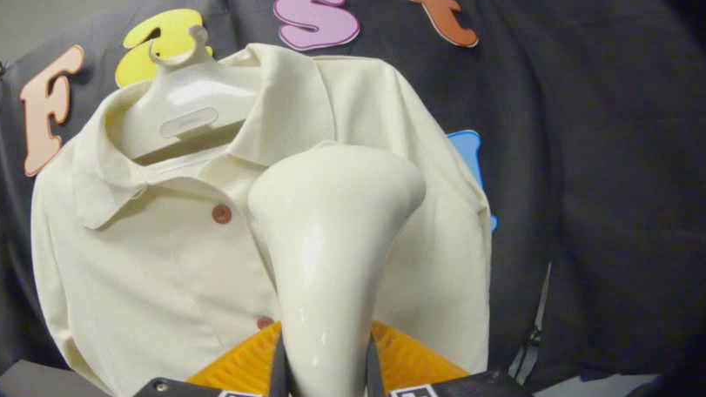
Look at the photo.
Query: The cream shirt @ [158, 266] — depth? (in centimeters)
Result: 15.4 centimeters
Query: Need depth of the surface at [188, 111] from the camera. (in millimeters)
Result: 169 millimeters
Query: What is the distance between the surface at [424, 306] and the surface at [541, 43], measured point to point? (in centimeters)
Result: 98.6 centimeters
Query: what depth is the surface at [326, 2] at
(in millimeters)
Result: 516 millimeters
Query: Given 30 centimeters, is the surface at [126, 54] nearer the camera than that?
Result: No
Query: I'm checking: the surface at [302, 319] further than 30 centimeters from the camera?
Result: No
